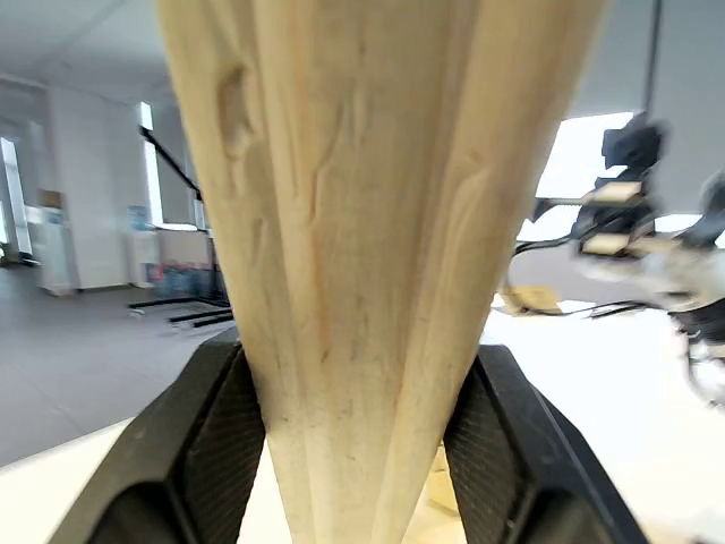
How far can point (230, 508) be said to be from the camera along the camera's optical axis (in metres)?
0.066

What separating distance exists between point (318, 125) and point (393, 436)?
0.062 meters

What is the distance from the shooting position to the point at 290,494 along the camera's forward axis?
0.311 feet

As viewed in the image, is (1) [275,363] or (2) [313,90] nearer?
(2) [313,90]

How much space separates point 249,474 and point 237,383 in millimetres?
23

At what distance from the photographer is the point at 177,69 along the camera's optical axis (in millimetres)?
43

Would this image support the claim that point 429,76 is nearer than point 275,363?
Yes

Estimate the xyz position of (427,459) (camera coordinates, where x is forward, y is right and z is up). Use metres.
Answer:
(0.082, 0.016, -0.039)

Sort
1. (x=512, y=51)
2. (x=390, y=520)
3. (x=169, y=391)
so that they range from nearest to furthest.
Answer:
(x=512, y=51) → (x=169, y=391) → (x=390, y=520)

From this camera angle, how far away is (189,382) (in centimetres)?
6.5

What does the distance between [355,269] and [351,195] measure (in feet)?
0.037

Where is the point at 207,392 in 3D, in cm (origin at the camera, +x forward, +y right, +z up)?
(6.2, -2.8, -1.7)

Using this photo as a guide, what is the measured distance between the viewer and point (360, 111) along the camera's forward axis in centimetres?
4.2

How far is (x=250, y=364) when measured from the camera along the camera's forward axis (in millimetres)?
70

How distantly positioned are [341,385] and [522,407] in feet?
0.108

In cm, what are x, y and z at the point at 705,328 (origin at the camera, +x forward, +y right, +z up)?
(34.9, 35.0, -3.1)

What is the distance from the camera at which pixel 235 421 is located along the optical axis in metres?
0.068

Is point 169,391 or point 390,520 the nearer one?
point 169,391

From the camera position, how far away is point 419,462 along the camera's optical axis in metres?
0.081

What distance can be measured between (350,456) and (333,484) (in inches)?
0.53

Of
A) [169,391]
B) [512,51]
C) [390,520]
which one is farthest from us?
[390,520]

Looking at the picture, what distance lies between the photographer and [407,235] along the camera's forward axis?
0.051 meters
